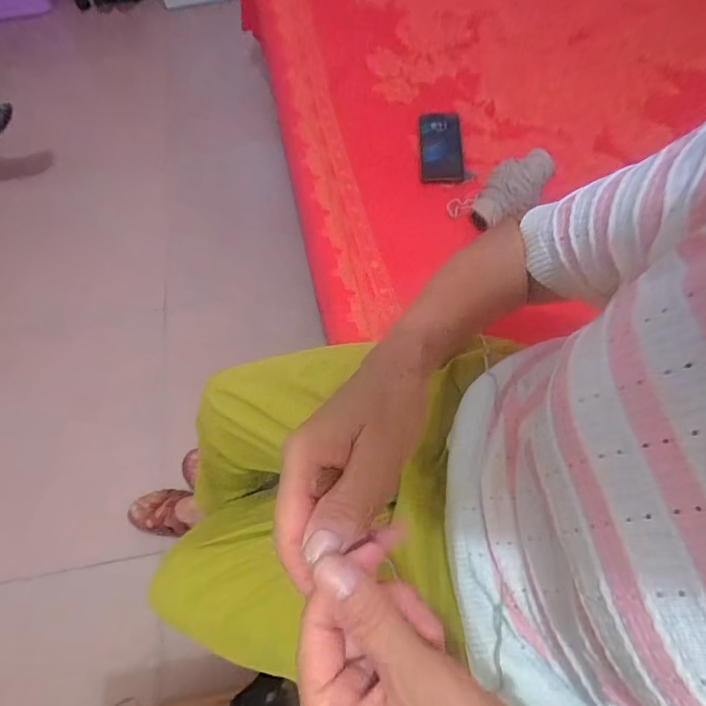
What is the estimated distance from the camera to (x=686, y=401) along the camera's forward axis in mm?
218

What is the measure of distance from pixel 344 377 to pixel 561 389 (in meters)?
0.263

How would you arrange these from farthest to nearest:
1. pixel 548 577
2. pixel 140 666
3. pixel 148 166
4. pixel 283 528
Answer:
pixel 148 166
pixel 140 666
pixel 548 577
pixel 283 528

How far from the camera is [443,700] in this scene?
162 millimetres

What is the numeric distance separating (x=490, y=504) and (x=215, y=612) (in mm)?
293

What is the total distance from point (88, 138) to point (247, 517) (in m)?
1.694

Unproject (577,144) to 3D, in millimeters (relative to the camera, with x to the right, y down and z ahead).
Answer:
(418, -388, 819)

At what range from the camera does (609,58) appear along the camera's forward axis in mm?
894

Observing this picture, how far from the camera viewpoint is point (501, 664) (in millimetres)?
334

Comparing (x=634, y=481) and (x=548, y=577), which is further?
(x=548, y=577)

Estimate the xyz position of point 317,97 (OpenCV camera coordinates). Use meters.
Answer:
(-0.071, -0.508, 0.874)

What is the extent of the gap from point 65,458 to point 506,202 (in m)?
1.128

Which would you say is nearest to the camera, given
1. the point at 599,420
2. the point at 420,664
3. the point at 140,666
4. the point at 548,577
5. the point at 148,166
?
the point at 420,664

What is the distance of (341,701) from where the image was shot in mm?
174

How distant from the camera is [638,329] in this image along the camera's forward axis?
24.4cm

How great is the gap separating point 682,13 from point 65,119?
1.896 meters

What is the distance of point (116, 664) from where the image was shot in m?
0.880

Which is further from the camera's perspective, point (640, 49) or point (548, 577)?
point (640, 49)

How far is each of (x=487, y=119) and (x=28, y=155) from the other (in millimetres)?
1466

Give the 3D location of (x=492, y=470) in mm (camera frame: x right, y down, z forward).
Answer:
(114, 96, 360)

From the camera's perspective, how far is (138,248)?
173.5 centimetres

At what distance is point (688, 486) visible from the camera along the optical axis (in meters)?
0.208

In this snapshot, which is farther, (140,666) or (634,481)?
(140,666)
